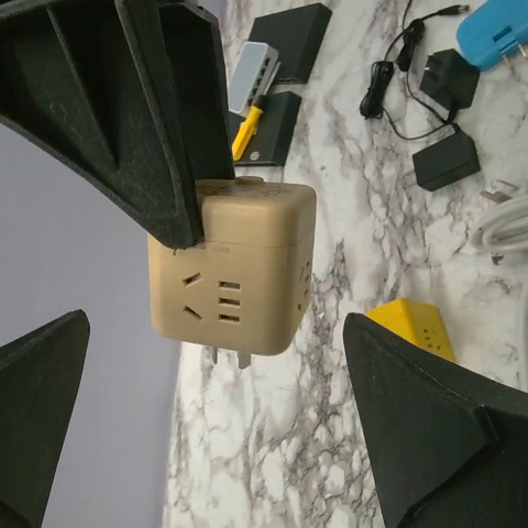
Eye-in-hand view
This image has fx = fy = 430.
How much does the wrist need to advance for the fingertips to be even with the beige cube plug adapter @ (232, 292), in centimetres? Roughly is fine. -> 1 cm
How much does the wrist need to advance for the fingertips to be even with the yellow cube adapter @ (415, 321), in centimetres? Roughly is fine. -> 11 cm
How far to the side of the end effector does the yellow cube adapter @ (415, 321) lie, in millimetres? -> right: 157 mm
